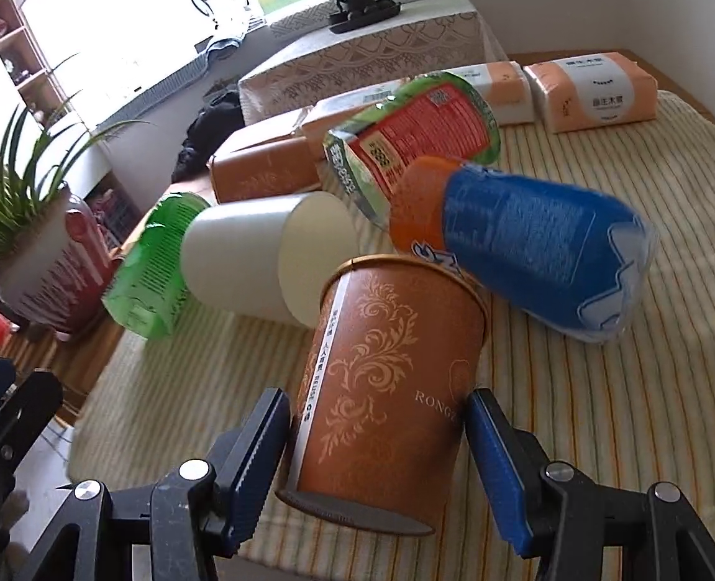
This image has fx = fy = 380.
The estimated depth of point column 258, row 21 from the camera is 1451 mm.
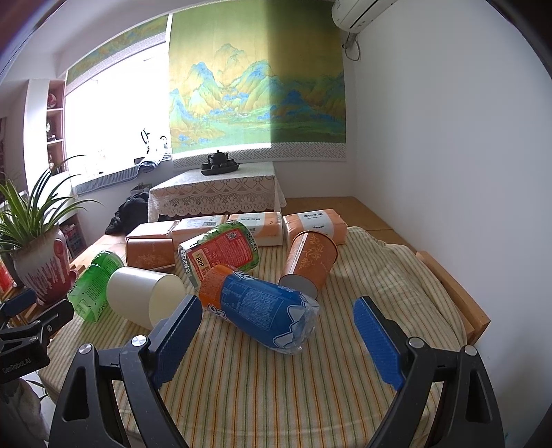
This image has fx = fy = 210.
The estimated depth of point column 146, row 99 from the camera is 1438 mm.
